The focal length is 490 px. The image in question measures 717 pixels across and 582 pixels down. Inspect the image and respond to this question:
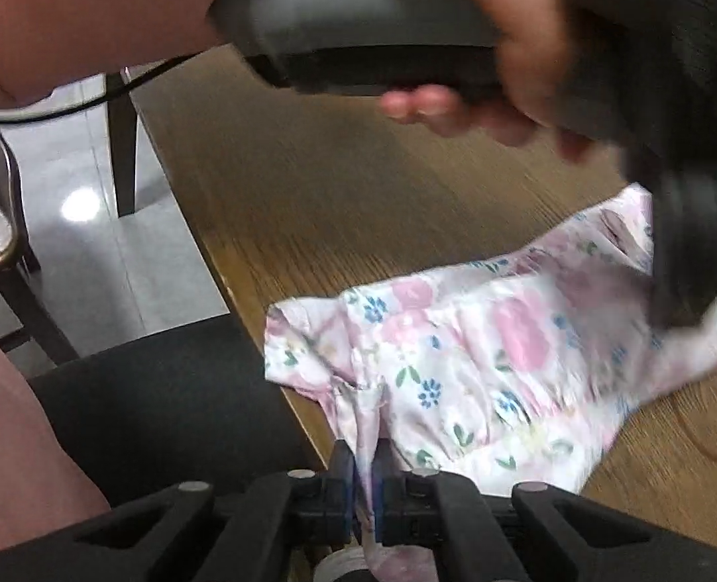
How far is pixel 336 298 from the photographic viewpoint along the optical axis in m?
0.191

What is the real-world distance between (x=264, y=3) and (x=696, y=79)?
0.375 feet

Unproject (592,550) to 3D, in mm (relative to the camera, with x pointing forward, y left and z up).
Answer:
(61, -35, -38)

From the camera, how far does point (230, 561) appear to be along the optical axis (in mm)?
61

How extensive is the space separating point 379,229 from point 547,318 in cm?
9.4

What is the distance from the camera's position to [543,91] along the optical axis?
4.25 inches

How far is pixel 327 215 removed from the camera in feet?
0.788

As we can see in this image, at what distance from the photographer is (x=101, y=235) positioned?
1052 millimetres

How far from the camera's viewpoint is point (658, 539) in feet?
0.199

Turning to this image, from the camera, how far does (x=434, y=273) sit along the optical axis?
0.664 ft

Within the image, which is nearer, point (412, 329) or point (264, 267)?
point (412, 329)

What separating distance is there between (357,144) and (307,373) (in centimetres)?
15.8

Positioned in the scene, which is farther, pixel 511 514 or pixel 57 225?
pixel 57 225

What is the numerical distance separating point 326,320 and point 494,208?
139 millimetres

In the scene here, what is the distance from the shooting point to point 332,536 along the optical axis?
8.9cm

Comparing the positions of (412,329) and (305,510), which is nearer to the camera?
(305,510)

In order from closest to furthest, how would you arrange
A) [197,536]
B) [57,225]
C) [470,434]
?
1. [197,536]
2. [470,434]
3. [57,225]

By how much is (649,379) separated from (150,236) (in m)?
1.081

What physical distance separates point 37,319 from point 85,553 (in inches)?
29.32

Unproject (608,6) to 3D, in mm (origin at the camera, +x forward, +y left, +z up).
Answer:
(81, -51, 60)

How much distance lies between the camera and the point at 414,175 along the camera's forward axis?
27.5cm

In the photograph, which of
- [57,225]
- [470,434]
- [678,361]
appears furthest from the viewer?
[57,225]

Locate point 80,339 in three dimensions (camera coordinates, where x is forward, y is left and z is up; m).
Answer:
(0.891, 0.565, -0.088)
